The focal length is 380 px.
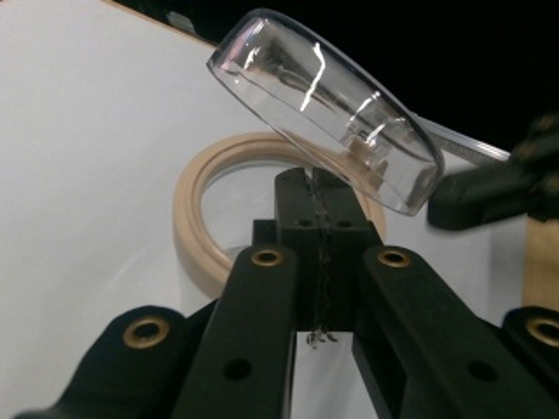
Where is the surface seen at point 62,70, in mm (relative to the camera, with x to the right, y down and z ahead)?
(-180, -115, 314)

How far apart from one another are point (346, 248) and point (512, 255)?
0.806 ft

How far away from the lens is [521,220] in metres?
0.30

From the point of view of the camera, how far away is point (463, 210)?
159 mm

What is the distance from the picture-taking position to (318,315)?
8.9 cm

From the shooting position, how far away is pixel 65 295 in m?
0.20

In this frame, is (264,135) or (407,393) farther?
(264,135)

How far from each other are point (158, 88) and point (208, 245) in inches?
9.37

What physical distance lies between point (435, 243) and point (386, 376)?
0.710 feet

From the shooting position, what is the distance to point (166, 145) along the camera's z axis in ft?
0.92

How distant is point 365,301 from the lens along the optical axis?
0.08 m

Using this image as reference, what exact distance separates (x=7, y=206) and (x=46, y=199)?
0.068 feet

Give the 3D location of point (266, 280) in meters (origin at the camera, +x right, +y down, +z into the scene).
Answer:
(-0.002, 0.013, 0.072)

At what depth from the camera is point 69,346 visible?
7.32 inches

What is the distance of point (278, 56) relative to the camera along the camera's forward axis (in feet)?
0.33

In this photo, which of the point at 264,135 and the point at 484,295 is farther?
the point at 484,295

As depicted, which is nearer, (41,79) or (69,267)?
(69,267)

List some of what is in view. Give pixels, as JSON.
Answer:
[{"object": "clear domed lid", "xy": [324, 109]}]
